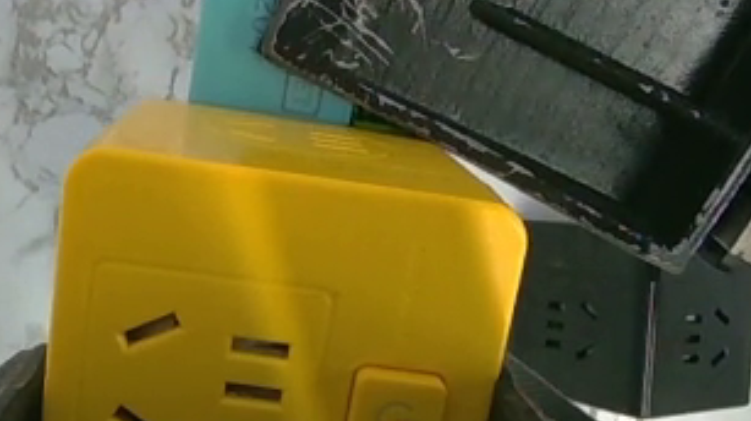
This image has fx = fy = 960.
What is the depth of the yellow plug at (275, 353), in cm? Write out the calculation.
Real size: about 5.7 cm
Endpoints: (52, 325), (496, 382)
Size in pixels = sqrt((496 - 52)^2 + (382 - 325)^2) = 448 px
Depth = focal length * real size / size in pixels = 960 * 5.7 / 448 = 12.2 cm
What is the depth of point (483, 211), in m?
0.119
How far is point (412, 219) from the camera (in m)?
0.119
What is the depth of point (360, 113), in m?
0.171
